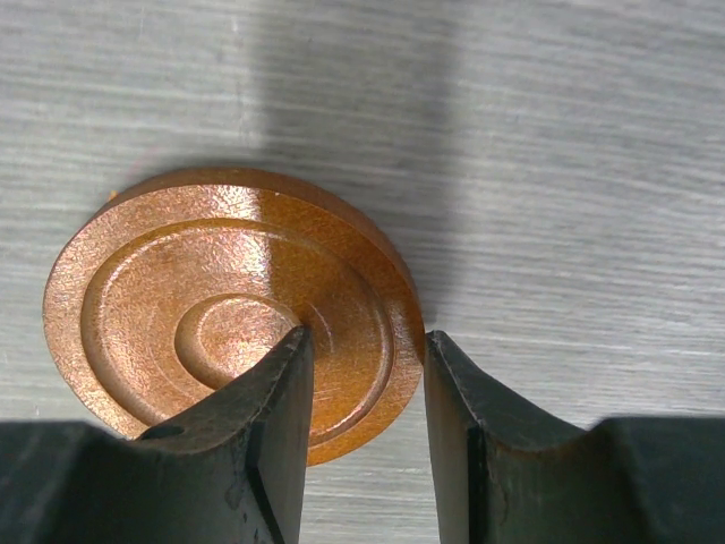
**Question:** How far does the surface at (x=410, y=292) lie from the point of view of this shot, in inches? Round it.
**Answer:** 5

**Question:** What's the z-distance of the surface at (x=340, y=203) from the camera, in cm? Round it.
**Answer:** 13

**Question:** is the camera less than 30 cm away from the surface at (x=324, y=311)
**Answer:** Yes.

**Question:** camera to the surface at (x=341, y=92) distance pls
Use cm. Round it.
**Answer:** 12

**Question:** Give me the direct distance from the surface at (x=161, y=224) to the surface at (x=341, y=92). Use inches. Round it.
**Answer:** 2

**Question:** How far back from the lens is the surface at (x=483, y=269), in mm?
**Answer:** 145

